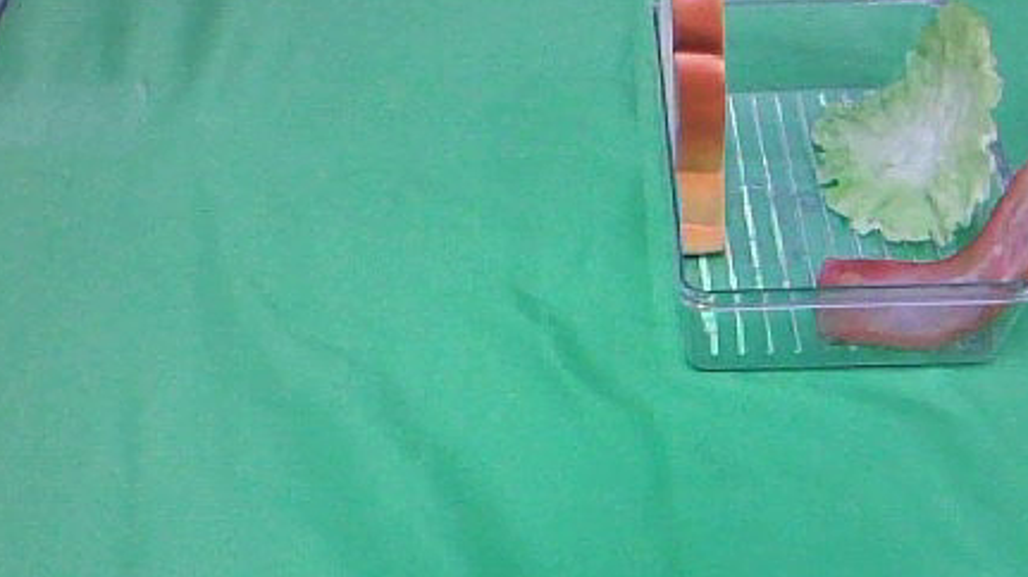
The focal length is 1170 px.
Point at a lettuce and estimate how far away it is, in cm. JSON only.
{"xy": [900, 153], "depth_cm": 53.4}
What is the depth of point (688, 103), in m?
0.435
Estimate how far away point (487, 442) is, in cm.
43.4
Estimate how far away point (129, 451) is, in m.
0.431
